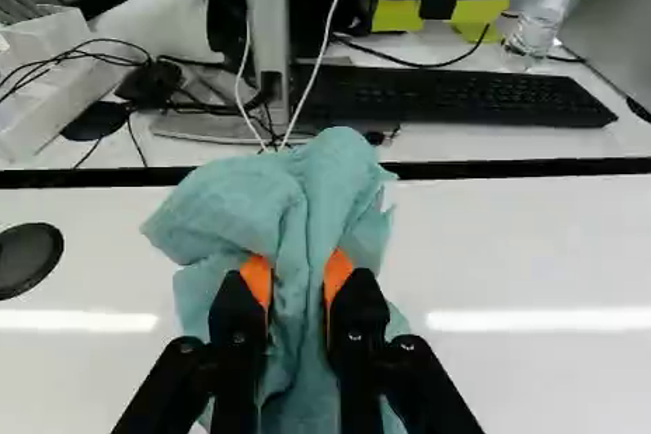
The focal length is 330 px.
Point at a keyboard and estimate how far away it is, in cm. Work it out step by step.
Location: (348, 91)
Edges: (311, 94), (593, 98)
Span in pixels = √((593 - 311)² + (98 - 94)²) = 282 px
Actual span ≈ 40.2 cm
Depth = focal length · actual span / span in pixels = 330 · 40.2 / 282 = 47.0 cm
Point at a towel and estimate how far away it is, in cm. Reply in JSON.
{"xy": [289, 207], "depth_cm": 14.9}
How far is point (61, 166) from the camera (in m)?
0.406
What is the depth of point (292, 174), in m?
0.158
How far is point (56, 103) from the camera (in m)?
0.429
